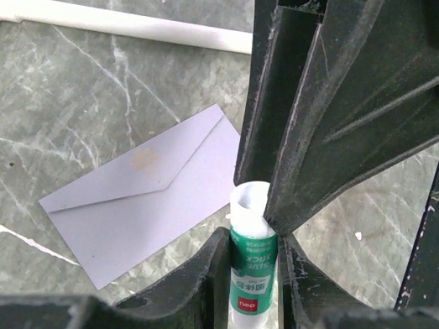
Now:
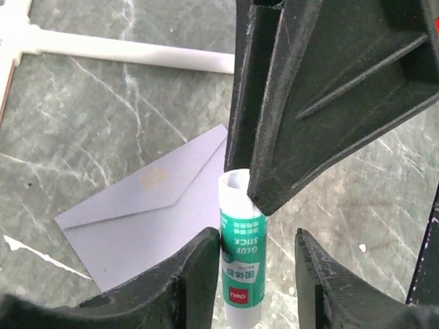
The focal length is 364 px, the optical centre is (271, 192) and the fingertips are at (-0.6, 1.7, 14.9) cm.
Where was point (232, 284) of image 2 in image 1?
[241, 295]
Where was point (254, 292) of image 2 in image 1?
[263, 301]
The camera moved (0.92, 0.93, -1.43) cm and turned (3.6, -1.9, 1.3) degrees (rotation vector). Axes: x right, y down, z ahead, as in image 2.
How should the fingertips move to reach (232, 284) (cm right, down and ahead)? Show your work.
Match in image 1: (241, 295)
Lens distortion: small
Without the rotation = (241, 295) rotated by (-3.6, 1.9, -1.3) degrees = (255, 320)
Parallax in y = 320 - 284 = 36 px
Pixels from centre = 320 - 192 = 128 px
Depth = (focal length * move down - pixels from centre * move ahead) / parallax = (364 * 0.93 - 128 * (-1.43)) / 36 = (338.52 - (-183.04)) / 36 = 521.56 / 36 = 14.5 cm
Right of the camera = (x - centre x) * depth / focal length = (232 - 271) * 14.5 / 364 = -1.6 cm
Down from the camera = (y - centre y) * depth / focal length = (284 - 192) * 14.5 / 364 = 3.7 cm
From the fingertips = (right, down, depth) - fingertips = (-1.6, 3.7, 14.5) - (-0.6, 1.7, 14.9) = (-1.0, 2.0, -0.4) cm
Between the fingers? yes
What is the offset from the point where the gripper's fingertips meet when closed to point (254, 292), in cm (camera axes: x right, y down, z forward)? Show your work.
Match in image 1: (263, 301)
Lens distortion: small
Without the rotation = (263, 301) rotated by (-3.6, 1.9, -1.3) degrees = (278, 326)
Parallax in y = 326 - 292 = 34 px
Pixels from centre = 326 - 192 = 134 px
Depth = (focal length * move down - pixels from centre * move ahead) / parallax = (364 * 0.93 - 134 * (-1.43)) / 34 = (338.52 - (-191.62)) / 34 = 530.14 / 34 = 15.6 cm
Right of the camera = (x - centre x) * depth / focal length = (254 - 271) * 15.6 / 364 = -0.7 cm
Down from the camera = (y - centre y) * depth / focal length = (292 - 192) * 15.6 / 364 = 4.3 cm
From the fingertips = (right, down, depth) - fingertips = (-0.7, 4.3, 15.6) - (-0.6, 1.7, 14.9) = (-0.1, 2.6, 0.7) cm
Between the fingers? no
